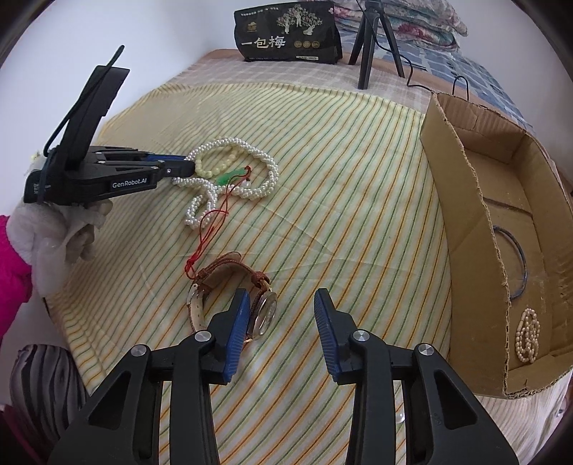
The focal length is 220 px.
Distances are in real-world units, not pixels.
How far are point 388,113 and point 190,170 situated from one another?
0.246 metres

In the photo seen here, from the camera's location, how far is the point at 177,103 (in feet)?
1.029

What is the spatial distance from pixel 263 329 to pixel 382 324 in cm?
7.6

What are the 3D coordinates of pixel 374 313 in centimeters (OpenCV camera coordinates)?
(5.9, 4.9, 12.7)

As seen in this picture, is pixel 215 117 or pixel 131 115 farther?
pixel 131 115

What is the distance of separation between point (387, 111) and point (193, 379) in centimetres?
30.8

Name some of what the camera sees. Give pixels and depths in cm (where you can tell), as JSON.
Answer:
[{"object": "dark ring bangle", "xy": [515, 257]}, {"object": "brown-strap watch", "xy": [261, 307], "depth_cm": 12.1}, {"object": "cardboard box", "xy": [462, 200], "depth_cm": 11.1}, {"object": "necklace", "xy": [258, 161]}, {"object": "small pearl bracelet", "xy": [528, 336]}]

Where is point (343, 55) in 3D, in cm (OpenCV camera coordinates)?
(14.5, -42.8, 37.0)

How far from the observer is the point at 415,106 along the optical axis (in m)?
0.234

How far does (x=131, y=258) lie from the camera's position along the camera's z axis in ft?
0.572

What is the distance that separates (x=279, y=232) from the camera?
163 millimetres

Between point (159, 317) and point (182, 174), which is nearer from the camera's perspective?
point (159, 317)

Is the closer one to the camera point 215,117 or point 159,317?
point 159,317

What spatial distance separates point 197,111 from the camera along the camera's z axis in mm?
282

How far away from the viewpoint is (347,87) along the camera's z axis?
0.272 m

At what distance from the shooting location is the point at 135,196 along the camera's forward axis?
0.695 ft

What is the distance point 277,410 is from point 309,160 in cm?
20.2

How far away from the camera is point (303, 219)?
16.5cm
